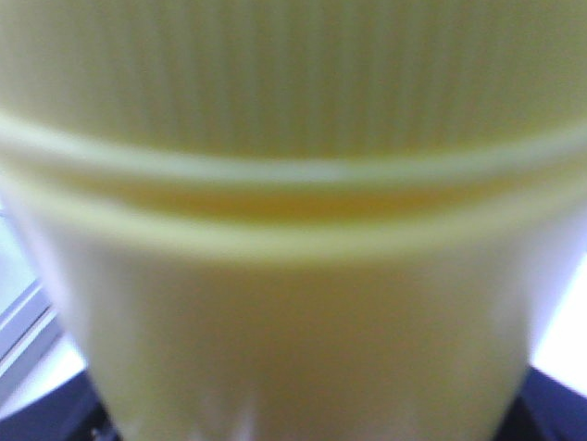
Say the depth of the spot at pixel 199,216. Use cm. Roughly 8.3 cm
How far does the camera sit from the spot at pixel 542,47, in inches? Roughly 3.9 in
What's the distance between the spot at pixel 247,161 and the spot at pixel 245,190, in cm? Roughly 1.4 cm
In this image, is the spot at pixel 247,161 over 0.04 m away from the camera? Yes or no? Yes
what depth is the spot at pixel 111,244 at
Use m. Roughly 0.090 m
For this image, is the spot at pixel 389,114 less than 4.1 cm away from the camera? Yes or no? No
